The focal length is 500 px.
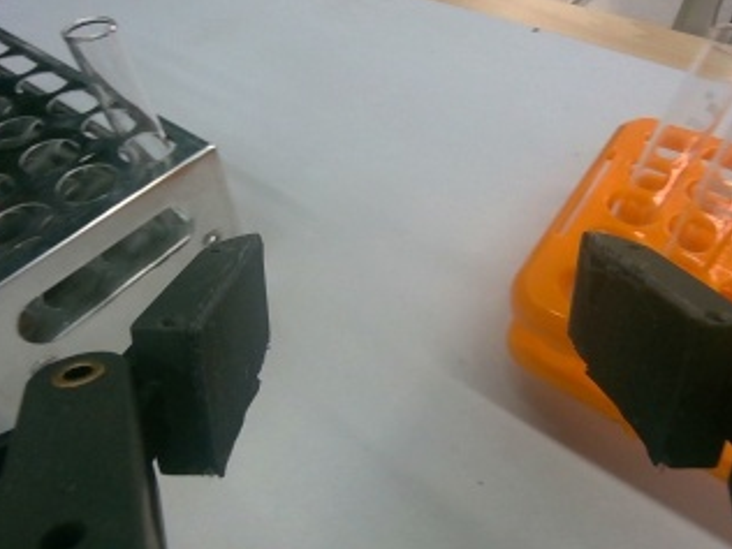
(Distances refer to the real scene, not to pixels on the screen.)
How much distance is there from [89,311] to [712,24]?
1571mm

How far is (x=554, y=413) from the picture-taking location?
0.602 ft

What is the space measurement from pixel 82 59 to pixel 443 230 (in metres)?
0.159

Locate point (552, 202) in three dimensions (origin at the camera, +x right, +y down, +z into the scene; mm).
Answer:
(95, -36, 251)

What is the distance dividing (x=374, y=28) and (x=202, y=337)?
356mm

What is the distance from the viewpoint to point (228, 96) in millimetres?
324

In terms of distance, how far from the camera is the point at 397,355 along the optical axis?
0.202m

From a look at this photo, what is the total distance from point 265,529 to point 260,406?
43 mm

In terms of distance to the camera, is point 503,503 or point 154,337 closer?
point 154,337

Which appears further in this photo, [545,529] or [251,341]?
[545,529]

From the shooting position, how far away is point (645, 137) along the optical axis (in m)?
0.205

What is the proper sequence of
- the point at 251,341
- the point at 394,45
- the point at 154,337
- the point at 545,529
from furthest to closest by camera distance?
the point at 394,45 > the point at 545,529 > the point at 251,341 > the point at 154,337

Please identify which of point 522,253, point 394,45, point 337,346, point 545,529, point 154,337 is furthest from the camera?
point 394,45

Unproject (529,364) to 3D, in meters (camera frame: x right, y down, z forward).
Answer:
(0.059, 0.032, 0.178)

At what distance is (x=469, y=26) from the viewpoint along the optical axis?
14.55 inches

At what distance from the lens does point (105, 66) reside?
5.91 inches

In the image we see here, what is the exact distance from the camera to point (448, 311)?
0.214 metres

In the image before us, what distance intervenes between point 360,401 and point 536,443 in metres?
0.066

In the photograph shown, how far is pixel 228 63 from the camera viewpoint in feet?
1.148

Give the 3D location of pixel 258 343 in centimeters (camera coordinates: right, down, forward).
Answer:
(-2.0, 1.3, 9.6)

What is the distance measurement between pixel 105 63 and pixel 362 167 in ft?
0.478

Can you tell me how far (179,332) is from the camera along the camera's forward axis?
0.232ft

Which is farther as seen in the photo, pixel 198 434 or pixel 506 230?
pixel 506 230
